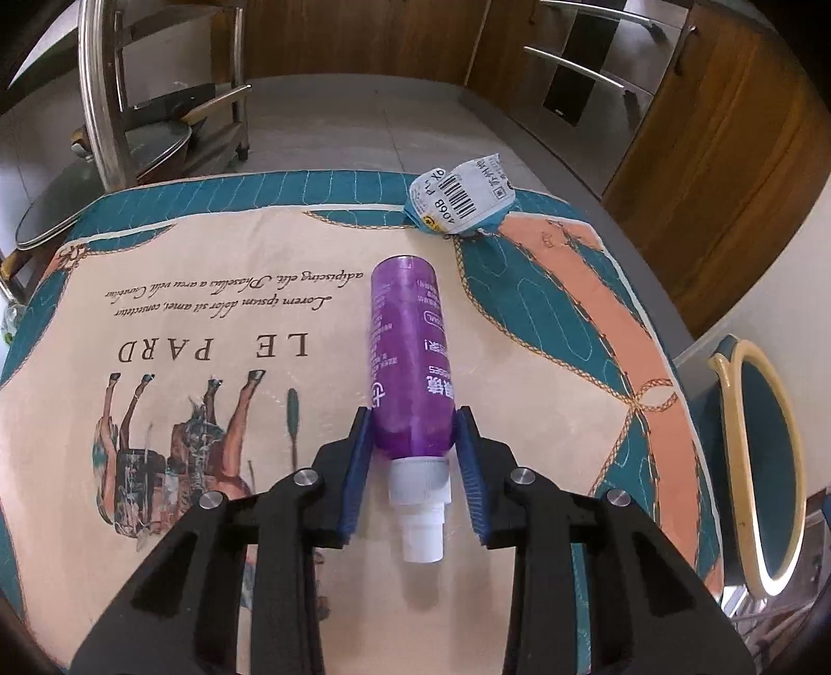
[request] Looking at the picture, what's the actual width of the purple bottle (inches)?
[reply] Approximately 1.1 inches
